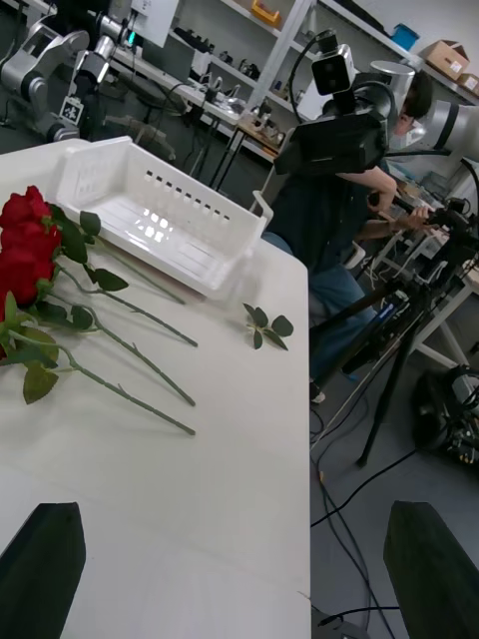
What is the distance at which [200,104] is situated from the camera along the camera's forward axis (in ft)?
8.746

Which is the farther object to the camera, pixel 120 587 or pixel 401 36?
pixel 401 36

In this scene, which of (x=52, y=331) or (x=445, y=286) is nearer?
(x=52, y=331)

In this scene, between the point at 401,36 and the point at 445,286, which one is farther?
the point at 401,36

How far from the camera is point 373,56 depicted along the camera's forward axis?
453.5cm

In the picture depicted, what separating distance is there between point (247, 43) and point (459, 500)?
520.7 centimetres

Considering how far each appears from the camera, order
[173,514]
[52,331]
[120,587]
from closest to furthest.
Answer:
[120,587], [173,514], [52,331]

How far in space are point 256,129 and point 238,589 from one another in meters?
2.952

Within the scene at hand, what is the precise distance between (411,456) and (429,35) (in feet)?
15.095

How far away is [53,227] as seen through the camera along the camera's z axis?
1.877 ft

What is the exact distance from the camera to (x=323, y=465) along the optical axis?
1.688 metres

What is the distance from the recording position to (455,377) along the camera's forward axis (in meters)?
2.410

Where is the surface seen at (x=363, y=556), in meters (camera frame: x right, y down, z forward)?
(0.468, 0.878, 1.435)

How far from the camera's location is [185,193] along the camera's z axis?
896 millimetres

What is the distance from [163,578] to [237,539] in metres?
0.091

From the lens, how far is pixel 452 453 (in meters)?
2.113

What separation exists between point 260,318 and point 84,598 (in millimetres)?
540

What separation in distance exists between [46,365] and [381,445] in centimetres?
192.2

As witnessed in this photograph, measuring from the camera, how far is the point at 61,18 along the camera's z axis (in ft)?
5.991

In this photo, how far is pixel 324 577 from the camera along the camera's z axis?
130.2cm

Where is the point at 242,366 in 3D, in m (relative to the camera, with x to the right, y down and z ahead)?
(0.009, 0.078, 0.645)

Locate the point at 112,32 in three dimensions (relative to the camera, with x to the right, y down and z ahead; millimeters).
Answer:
(-590, -1358, 1826)

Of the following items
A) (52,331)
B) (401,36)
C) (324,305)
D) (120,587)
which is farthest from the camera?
(401,36)
